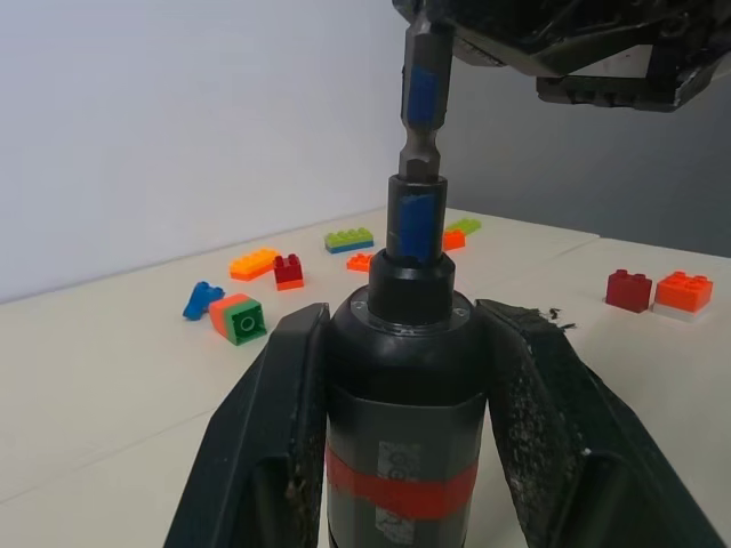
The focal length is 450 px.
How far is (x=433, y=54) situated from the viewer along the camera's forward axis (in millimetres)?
71

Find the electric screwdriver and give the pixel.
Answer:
[400,421]

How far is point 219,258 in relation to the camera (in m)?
0.646

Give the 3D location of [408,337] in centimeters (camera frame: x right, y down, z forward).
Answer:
(0.8, 1.1, 8.1)

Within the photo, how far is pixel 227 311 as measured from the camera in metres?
0.399

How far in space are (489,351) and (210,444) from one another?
0.051 m

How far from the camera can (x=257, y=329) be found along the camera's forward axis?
41.7cm

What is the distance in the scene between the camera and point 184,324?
17.95 inches

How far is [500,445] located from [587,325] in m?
0.359

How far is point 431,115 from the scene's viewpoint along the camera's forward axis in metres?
0.075

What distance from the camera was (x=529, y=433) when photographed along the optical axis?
0.225ft

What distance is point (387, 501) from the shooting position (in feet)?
0.281

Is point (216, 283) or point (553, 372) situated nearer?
point (553, 372)

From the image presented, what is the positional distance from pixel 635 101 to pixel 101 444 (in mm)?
340

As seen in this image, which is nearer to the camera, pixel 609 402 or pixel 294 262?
pixel 609 402

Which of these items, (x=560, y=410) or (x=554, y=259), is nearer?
(x=560, y=410)

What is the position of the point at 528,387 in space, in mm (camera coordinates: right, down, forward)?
(26, 17, 70)

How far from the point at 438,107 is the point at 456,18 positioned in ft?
0.043
